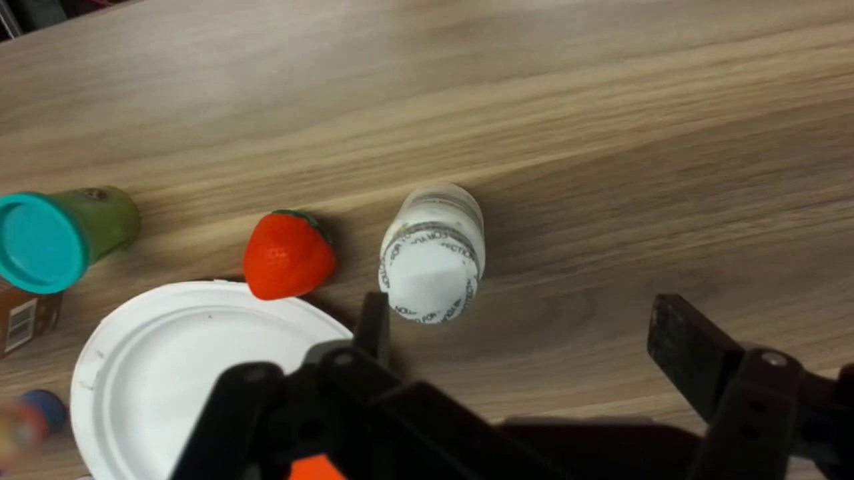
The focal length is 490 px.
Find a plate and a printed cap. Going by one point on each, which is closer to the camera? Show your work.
Plate: pixel (167, 361), depth ~ 31.4 cm
Printed cap: pixel (430, 277), depth ~ 19.1 cm
Comparison: 19.1 < 31.4
Answer: printed cap
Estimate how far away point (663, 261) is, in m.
0.268
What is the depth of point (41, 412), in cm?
31.9
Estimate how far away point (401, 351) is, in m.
0.299
